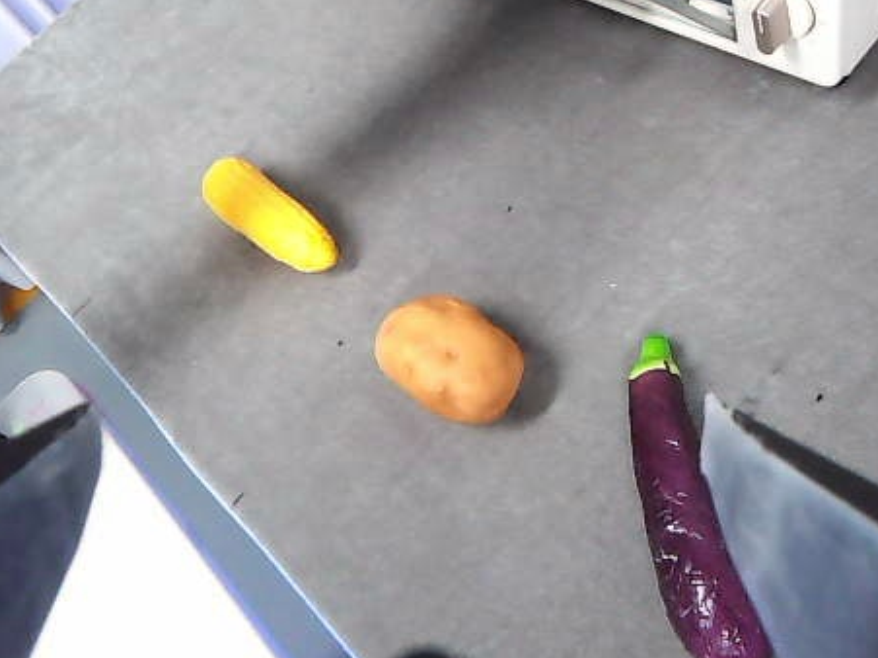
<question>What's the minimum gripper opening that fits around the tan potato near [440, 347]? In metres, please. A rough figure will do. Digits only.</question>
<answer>0.06</answer>
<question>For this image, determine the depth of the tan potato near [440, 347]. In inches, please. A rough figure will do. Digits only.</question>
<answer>19</answer>
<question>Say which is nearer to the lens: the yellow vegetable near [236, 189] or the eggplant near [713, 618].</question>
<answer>eggplant</answer>
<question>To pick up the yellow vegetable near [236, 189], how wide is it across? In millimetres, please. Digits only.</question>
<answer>40</answer>
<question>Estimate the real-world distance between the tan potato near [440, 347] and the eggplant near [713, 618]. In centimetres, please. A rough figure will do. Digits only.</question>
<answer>41</answer>
